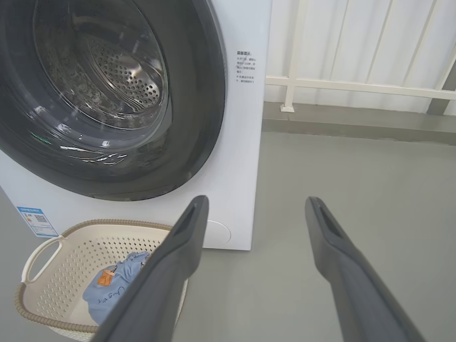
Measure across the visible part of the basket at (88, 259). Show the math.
True span: about 23.4 cm
Endpoints: (41, 323), (117, 220)
Apparent span = sqrt((117 - 41)^2 + (323 - 220)^2) = 128 px
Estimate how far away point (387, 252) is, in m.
0.69
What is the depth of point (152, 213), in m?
0.58
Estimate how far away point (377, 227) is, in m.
0.77
